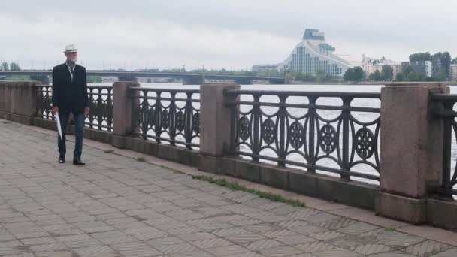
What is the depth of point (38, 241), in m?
5.852
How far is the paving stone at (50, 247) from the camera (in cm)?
562.5
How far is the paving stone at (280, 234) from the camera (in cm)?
605.9
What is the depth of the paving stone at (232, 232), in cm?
615.2
